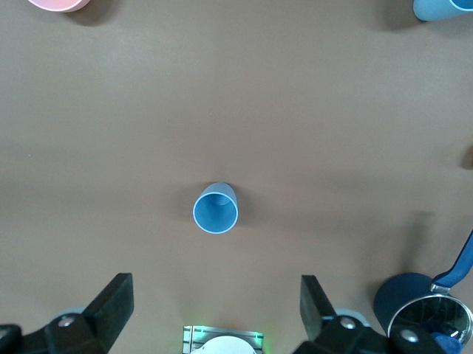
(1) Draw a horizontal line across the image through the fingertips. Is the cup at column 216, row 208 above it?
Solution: Yes.
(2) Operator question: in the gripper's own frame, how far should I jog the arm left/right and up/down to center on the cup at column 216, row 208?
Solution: It's 30 mm to the left and 49 mm down.
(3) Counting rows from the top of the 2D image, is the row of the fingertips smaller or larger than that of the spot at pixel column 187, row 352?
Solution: The row number is smaller for the fingertips.
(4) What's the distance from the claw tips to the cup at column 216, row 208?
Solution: That's about 417 mm.
